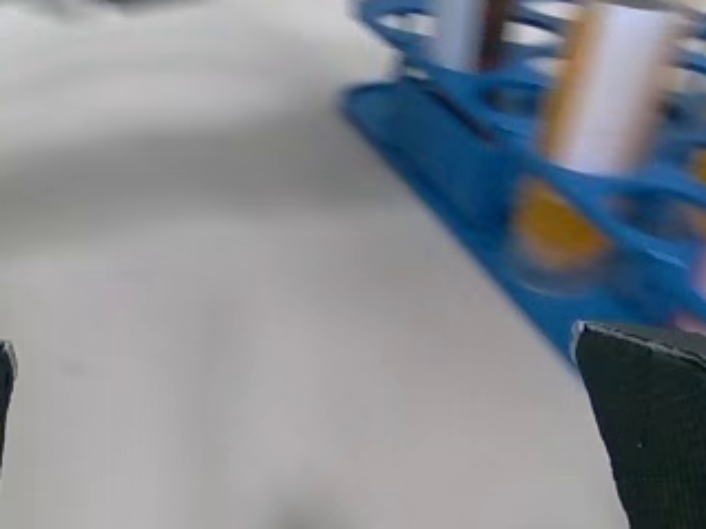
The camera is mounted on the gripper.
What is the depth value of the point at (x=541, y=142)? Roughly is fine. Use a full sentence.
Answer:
The point at (x=541, y=142) appears at a camera distance of 0.26 meters.
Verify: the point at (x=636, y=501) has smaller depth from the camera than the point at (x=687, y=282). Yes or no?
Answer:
Yes
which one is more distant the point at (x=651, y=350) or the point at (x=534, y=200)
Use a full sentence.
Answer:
In this photo, of the point at (x=651, y=350) and the point at (x=534, y=200), the more distant one is the point at (x=534, y=200).
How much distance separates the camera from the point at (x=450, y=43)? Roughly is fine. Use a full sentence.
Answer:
The depth of the point at (x=450, y=43) is 0.30 meters.
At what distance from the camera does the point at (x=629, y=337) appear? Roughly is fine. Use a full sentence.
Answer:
Looking through the camera, the point at (x=629, y=337) is about 0.10 meters away.
